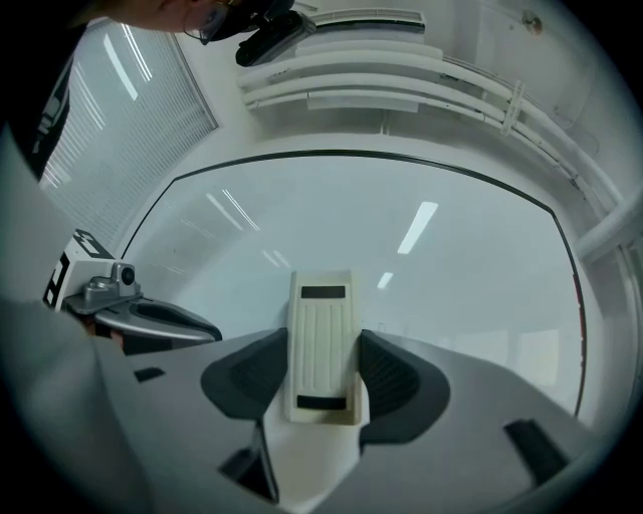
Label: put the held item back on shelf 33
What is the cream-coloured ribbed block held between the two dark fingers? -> It looks like a whiteboard eraser.
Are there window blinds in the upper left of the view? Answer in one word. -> Yes
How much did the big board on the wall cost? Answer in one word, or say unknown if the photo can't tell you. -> Unknown
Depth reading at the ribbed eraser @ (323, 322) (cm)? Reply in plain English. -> The camera is 9.6 cm from the ribbed eraser @ (323, 322).
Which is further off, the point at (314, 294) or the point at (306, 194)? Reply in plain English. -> the point at (306, 194)
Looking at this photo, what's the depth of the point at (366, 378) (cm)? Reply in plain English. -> Maybe 7.5 cm.
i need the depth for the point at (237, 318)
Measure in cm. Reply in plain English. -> Somewhere near 15.0 cm.
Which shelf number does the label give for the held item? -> Shelf 33
